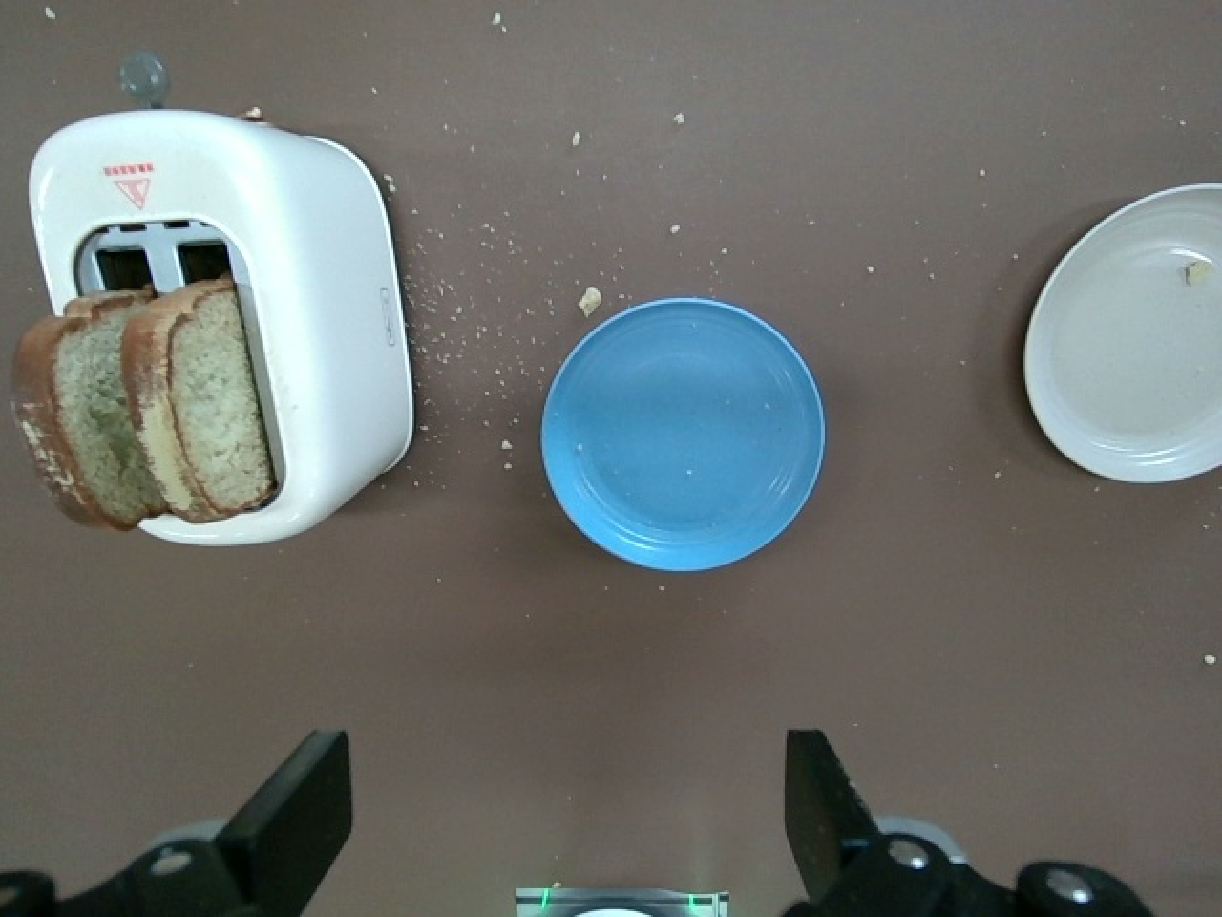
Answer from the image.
From the camera's viewpoint, the closer of the toaster and the blue plate is the toaster.
The distance separating the blue plate at [684, 411] and the toaster at [167, 199] is roughly 0.332 meters.
Width-wise, the blue plate comes in at 0.197 meters.
